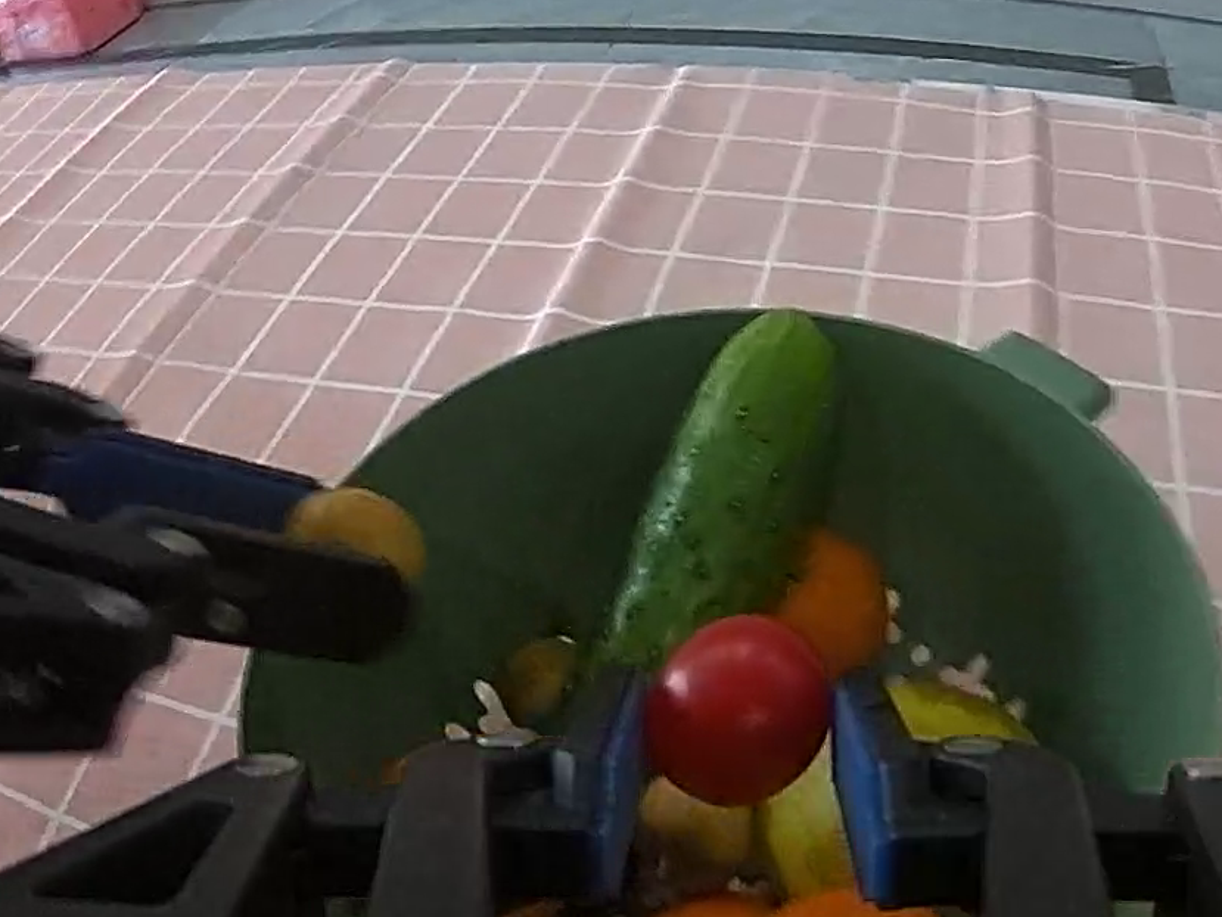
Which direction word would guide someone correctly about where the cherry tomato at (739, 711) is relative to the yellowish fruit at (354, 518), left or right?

Right.

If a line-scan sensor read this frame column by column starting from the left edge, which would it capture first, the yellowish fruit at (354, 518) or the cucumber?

The yellowish fruit.

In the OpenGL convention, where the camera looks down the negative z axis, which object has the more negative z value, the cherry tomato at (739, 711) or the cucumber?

The cucumber.

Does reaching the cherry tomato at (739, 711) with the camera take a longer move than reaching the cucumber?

No.

